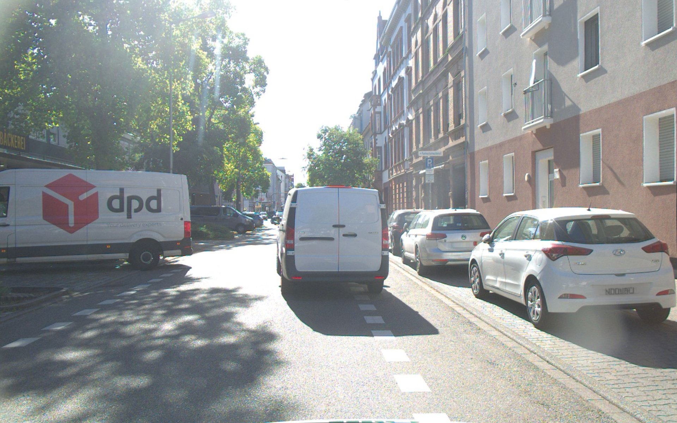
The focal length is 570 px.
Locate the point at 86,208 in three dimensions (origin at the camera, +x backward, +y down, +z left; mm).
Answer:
(-14570, 3, 6583)

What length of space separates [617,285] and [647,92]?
688 cm

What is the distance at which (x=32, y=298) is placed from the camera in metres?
10.2

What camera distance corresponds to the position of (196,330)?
7248mm

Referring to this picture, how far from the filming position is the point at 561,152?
16.2 m

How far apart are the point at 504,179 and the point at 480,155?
312 cm

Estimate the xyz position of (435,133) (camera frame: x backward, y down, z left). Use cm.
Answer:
(-3290, -412, -528)

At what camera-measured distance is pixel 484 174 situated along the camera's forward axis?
23.7 metres

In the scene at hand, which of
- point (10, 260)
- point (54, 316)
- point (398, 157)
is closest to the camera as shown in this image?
point (54, 316)

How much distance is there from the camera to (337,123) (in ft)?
152

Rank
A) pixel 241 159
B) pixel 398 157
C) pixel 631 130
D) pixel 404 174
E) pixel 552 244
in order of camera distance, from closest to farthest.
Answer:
pixel 552 244
pixel 631 130
pixel 404 174
pixel 398 157
pixel 241 159

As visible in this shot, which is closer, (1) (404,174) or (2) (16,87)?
(2) (16,87)

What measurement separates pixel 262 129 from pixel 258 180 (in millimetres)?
11807

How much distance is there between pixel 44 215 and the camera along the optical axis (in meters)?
14.1

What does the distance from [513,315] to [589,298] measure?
5.11 ft

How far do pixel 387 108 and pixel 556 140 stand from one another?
117 feet

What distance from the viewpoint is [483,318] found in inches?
324

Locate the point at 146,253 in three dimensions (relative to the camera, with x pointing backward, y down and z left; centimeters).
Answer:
(-1524, 117, 527)

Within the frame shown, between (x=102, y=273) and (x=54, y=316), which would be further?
(x=102, y=273)

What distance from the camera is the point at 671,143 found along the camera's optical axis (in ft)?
38.9

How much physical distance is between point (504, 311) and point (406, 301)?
5.67 feet

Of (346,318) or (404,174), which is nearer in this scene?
(346,318)

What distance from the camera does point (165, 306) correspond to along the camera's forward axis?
360 inches
